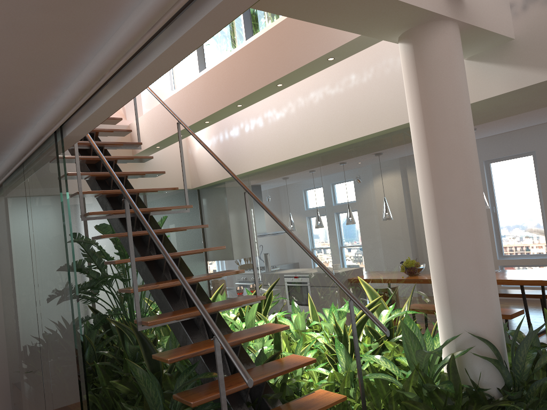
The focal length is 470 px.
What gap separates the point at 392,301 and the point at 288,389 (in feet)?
5.42

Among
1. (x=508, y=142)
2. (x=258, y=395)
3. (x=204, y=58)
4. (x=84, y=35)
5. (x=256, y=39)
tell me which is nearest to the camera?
(x=84, y=35)

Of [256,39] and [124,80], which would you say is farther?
[256,39]

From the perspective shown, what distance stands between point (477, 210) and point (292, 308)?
8.34 feet

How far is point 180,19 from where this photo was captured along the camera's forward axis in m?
1.61

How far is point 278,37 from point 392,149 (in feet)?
4.20

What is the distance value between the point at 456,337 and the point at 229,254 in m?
3.85

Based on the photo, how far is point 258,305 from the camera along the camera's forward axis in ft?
14.2

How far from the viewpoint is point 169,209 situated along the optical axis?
11.4ft

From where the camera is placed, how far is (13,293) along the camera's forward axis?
4.07 meters

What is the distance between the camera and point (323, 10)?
2.22 meters

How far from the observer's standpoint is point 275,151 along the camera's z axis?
4.85 meters

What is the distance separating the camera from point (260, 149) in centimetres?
505

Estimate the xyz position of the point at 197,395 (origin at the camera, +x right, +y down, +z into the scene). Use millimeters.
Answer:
(-354, 895, 2220)

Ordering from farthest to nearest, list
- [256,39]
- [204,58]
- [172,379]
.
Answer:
[204,58]
[256,39]
[172,379]

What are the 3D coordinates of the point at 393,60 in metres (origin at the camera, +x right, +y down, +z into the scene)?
(0.92, -1.11, 3.65)

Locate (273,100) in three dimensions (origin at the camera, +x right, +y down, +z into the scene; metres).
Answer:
(0.00, -1.07, 4.83)

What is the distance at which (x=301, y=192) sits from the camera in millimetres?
4802

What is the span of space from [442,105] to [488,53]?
91 cm

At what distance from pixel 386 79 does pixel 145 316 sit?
112 inches

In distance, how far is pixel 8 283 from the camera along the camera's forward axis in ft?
14.6

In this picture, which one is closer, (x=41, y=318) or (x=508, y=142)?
(x=41, y=318)

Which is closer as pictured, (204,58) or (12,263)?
(12,263)
